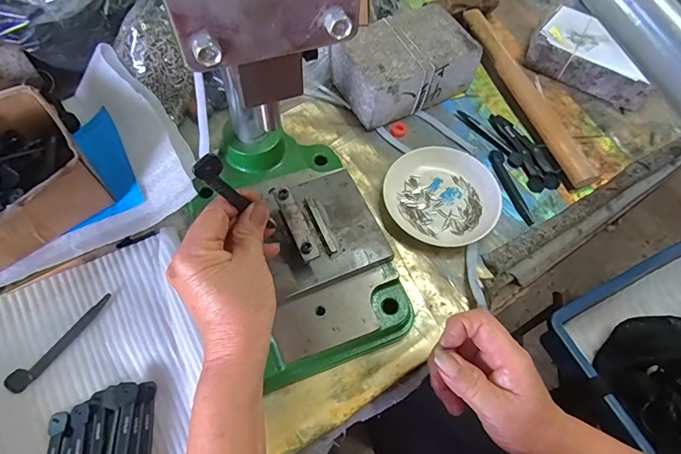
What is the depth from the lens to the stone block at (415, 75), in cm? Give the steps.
Opposite edges: (340, 94), (469, 33)
Physical size parallel to the image plane ≈ 17.0 cm
Apparent size = sqrt((469 - 340)^2 + (94 - 33)^2) = 143 px
Focal length ≈ 420 px
Distance from the camera = focal length * physical size / apparent size = 420 * 17.0 / 143 = 49.9 cm
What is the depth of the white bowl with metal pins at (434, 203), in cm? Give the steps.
Opposite edges: (383, 196), (502, 197)
Physical size parallel to the image plane ≈ 12.6 cm
Apparent size = sqrt((502 - 383)^2 + (197 - 196)^2) = 119 px
Distance from the camera = focal length * physical size / apparent size = 420 * 12.6 / 119 = 44.5 cm
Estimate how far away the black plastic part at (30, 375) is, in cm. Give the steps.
Opposite edges: (7, 390), (111, 294)
Physical size parallel to the image plane ≈ 12.0 cm
Apparent size = sqrt((111 - 7)^2 + (390 - 294)^2) = 142 px
Distance from the camera = focal length * physical size / apparent size = 420 * 12.0 / 142 = 35.5 cm
